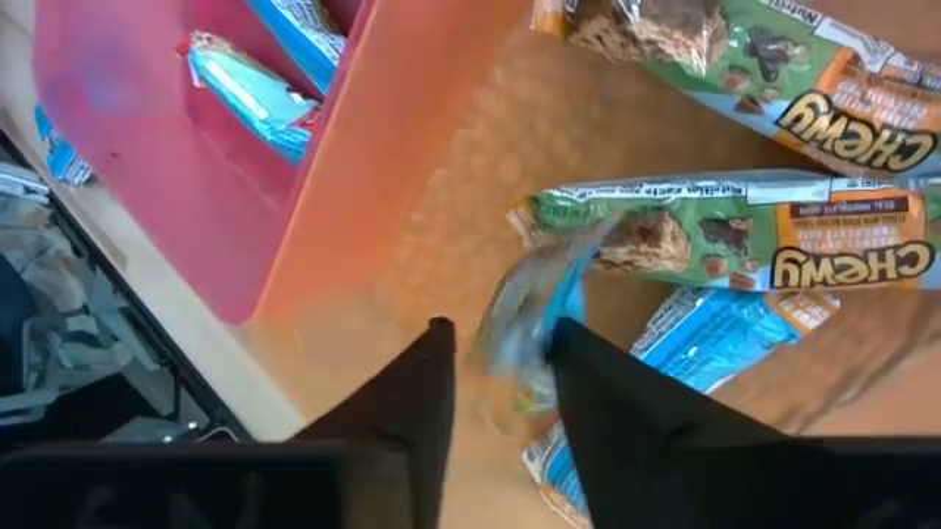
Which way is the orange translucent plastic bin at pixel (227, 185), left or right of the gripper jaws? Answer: Left, that's it.
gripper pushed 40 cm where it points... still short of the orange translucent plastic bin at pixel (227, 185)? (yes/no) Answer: No
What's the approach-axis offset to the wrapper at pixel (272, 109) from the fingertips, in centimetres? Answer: 14 cm from the fingertips.
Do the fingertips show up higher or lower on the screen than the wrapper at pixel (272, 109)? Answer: In the picture, the fingertips appear lower than the wrapper at pixel (272, 109).
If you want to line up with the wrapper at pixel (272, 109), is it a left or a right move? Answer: The answer is left.
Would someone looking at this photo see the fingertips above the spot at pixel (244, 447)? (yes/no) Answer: Yes.
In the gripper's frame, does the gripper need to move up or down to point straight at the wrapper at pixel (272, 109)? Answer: Go up.
